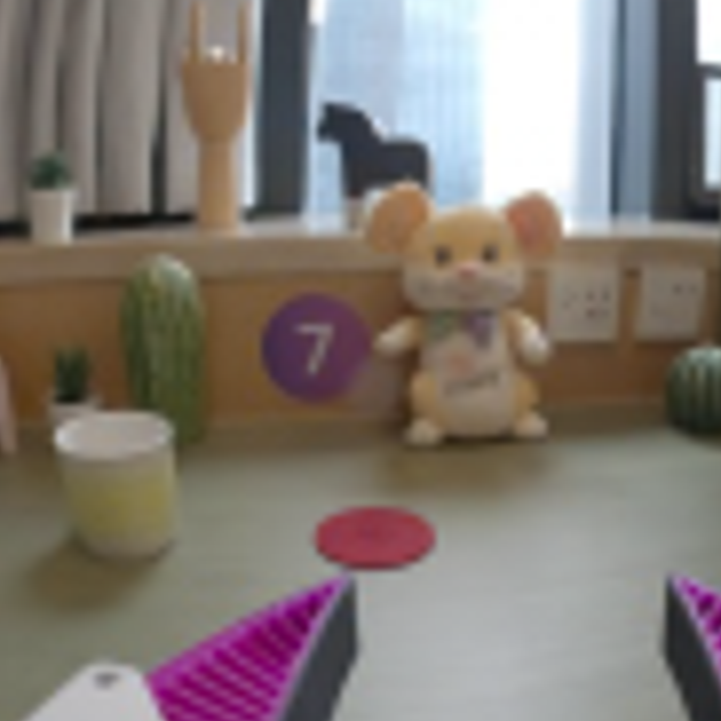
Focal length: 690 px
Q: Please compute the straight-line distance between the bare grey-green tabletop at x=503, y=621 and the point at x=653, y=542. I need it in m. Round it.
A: ~0.15 meters.
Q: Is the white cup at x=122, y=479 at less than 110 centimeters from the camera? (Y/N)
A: Y.
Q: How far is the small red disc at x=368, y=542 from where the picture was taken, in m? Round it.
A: ~0.50 meters.
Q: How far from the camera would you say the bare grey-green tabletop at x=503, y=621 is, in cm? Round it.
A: ~40 centimeters.
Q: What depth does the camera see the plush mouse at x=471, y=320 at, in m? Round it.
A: ~0.67 meters.
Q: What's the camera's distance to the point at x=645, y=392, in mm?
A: ~795 millimeters.
